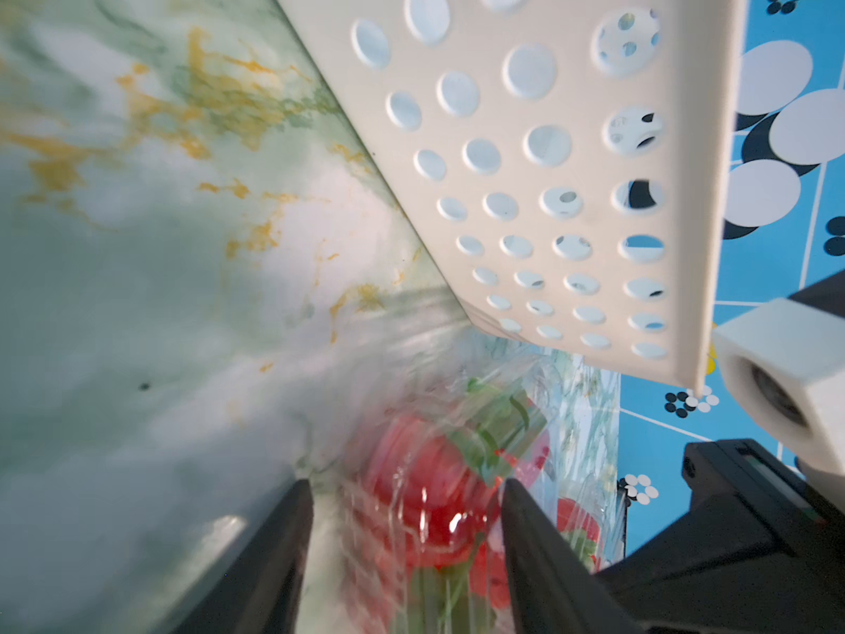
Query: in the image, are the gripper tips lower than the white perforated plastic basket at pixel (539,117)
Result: Yes.
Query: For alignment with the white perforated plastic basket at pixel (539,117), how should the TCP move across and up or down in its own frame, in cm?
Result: 2.9 centimetres right and 8.6 centimetres up.
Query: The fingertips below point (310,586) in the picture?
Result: No.
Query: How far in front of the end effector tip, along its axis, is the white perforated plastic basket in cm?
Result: 1.9 centimetres.
